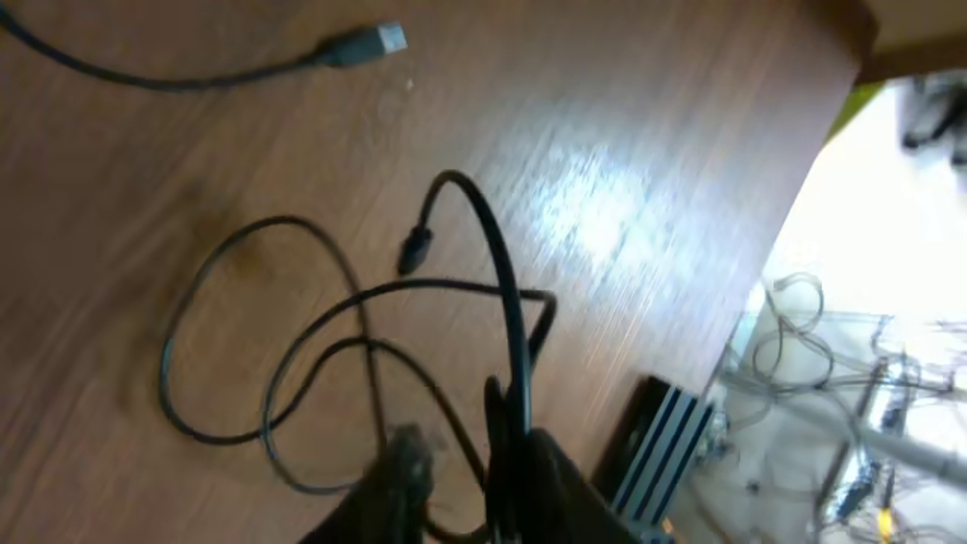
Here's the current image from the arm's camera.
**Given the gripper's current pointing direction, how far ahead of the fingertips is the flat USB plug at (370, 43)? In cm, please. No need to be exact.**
Around 21 cm

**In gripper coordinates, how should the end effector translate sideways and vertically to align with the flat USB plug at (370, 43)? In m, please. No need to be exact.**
0.06 m left / 0.07 m up

